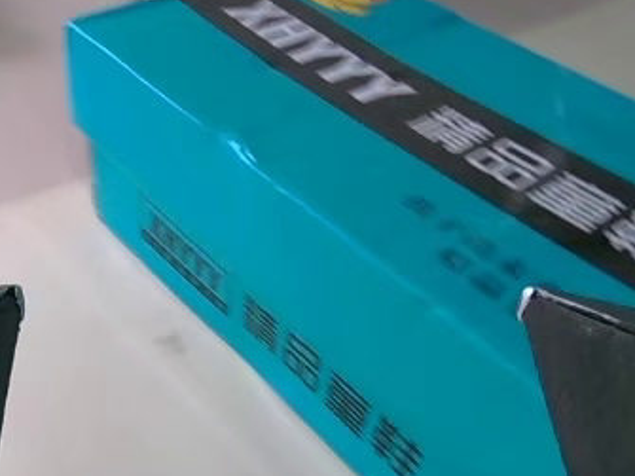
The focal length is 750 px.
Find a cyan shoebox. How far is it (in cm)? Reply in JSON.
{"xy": [345, 169], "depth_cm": 18.4}
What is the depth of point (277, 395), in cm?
22.5
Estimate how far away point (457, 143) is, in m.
0.194
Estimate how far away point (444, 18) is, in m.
0.251
